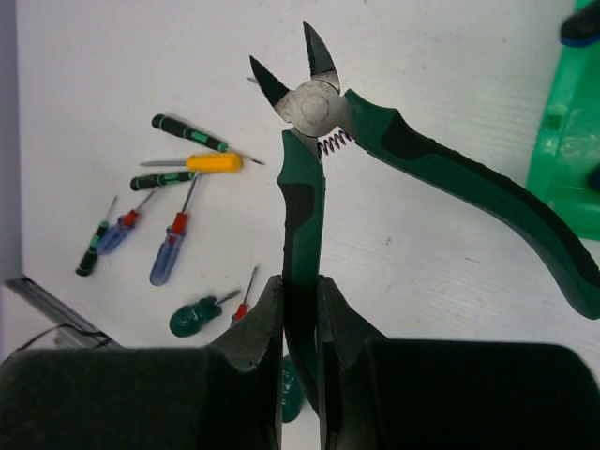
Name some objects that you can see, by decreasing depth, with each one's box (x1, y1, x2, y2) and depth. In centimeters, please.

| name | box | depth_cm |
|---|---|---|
| dark green screwdriver | [76, 195, 118, 277] | 51.4 |
| blue and red screwdriver | [97, 188, 158, 255] | 44.9 |
| blue and red screwdriver | [150, 172, 201, 286] | 41.7 |
| dark green screwdriver | [130, 171, 194, 191] | 41.5 |
| black and green screwdriver | [169, 289, 241, 338] | 39.3 |
| dark green screwdriver | [152, 114, 264, 165] | 38.4 |
| yellow screwdriver | [140, 153, 243, 172] | 35.4 |
| green plastic tray | [527, 43, 600, 240] | 22.1 |

